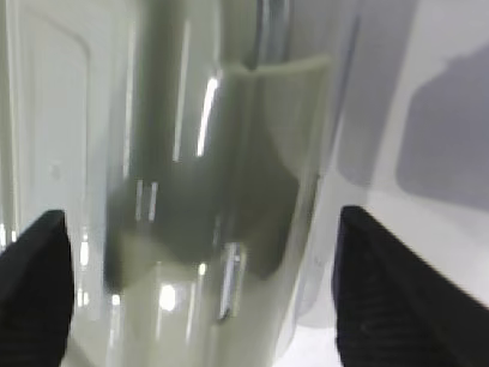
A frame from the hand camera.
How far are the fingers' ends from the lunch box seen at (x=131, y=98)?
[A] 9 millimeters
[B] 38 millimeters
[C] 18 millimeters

[B]

